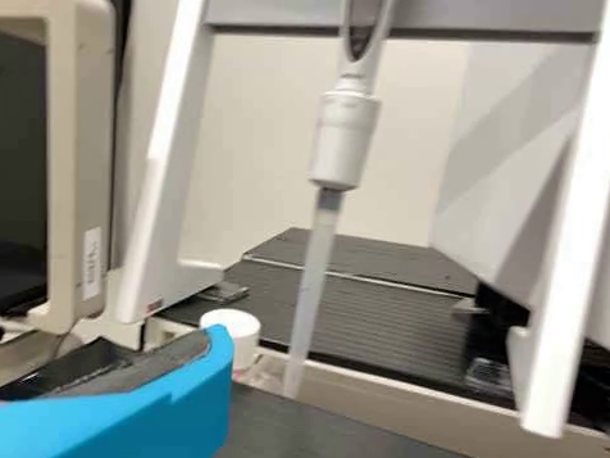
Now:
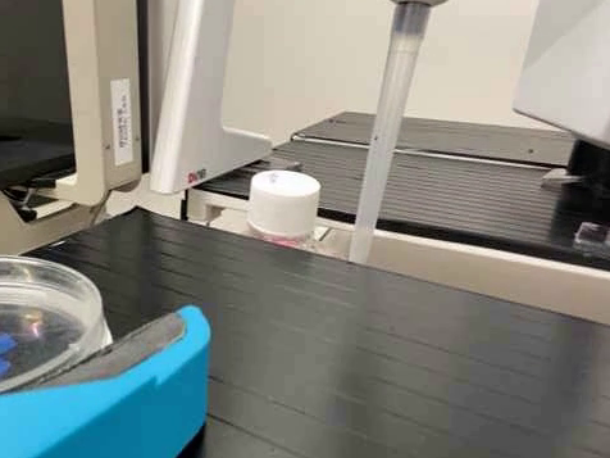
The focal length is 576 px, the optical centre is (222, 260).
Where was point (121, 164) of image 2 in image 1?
[88, 298]
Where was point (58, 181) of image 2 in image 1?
[30, 311]
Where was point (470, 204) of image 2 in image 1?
[390, 335]
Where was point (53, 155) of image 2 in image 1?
[27, 287]
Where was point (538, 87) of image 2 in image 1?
[448, 231]
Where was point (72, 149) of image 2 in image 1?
[45, 283]
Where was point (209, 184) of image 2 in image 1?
[166, 311]
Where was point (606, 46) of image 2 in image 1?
[494, 210]
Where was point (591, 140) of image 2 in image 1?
[487, 284]
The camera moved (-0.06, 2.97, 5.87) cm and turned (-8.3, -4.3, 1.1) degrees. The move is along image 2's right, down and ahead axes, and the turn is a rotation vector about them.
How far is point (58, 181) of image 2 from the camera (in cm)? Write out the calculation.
Match in image 1: (30, 311)
Lens distortion: small
With the camera's turn undone = (30, 311) rotated by (8.3, 4.3, -1.1) degrees = (78, 230)
Parallax in y = 230 - 181 = 49 px
Pixels from centre = 230 - 260 = -30 px
Depth = (focal length * move down - pixels from centre * move ahead) / parallax = (576 * 2.97 - (-30) * 5.87) / 49 = (1710.72 - (-176.1)) / 49 = 1886.82 / 49 = 38.5 cm
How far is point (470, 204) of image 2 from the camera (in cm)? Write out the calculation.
Match in image 1: (390, 335)
Lens distortion: small
With the camera's turn undone = (390, 335) rotated by (8.3, 4.3, -1.1) degrees = (437, 248)
Parallax in y = 248 - 204 = 44 px
Pixels from centre = 248 - 260 = -12 px
Depth = (focal length * move down - pixels from centre * move ahead) / parallax = (576 * 2.97 - (-12) * 5.87) / 44 = (1710.72 - (-70.44)) / 44 = 1781.16 / 44 = 40.5 cm
